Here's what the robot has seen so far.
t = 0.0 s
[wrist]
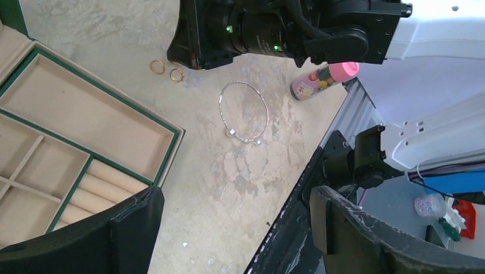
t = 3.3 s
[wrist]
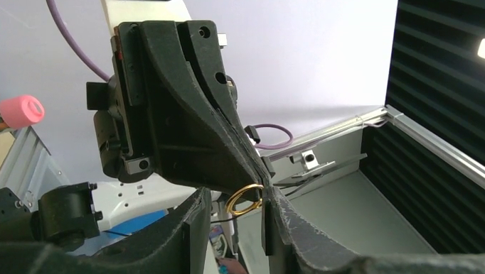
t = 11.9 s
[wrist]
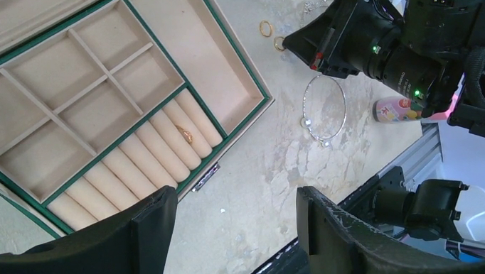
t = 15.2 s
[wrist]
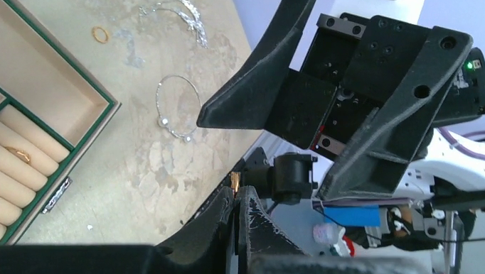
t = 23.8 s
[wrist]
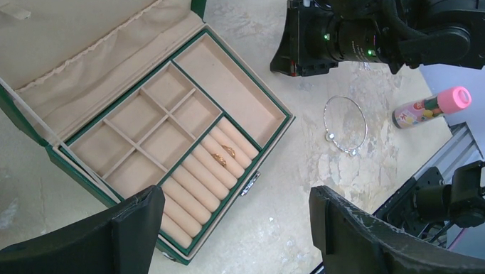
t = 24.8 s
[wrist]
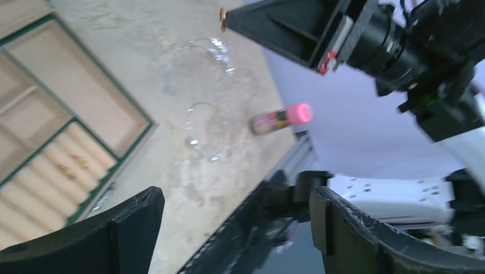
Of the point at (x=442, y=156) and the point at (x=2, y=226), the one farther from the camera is the point at (x=442, y=156).
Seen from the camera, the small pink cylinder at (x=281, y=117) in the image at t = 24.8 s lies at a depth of 62.4 cm.
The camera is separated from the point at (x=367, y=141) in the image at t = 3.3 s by 336.7 cm.
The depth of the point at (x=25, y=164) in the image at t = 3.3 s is 60.8 cm.
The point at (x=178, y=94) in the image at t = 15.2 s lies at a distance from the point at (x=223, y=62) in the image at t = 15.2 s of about 16.3 cm.
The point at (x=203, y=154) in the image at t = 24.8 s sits 53.7 cm from the camera.
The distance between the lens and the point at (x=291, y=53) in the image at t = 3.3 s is 75.2 cm.
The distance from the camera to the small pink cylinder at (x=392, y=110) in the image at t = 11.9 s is 52.0 cm.
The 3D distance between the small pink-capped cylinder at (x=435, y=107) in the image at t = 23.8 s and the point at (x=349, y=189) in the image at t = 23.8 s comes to 21.6 cm.
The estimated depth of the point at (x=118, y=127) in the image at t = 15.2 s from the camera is 40.3 cm.
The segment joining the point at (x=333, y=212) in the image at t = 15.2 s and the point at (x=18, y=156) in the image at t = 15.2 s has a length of 80.8 cm.
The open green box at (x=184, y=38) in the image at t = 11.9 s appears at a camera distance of 29.2 cm.
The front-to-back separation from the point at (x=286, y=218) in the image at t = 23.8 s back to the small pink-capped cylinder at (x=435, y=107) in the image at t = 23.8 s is 9.0 cm.
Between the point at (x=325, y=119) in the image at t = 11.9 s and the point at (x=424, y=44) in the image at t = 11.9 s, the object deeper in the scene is the point at (x=325, y=119) in the image at t = 11.9 s.
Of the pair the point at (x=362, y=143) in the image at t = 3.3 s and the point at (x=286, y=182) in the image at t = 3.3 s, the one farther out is the point at (x=362, y=143) in the image at t = 3.3 s.
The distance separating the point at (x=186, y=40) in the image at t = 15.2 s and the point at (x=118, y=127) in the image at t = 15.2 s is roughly 21.8 cm.
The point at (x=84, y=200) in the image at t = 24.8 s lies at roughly 31.2 cm from the camera.
